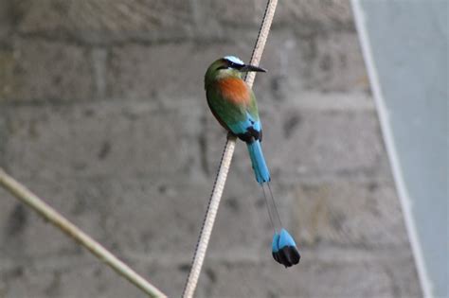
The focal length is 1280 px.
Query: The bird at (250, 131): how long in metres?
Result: 0.3 metres
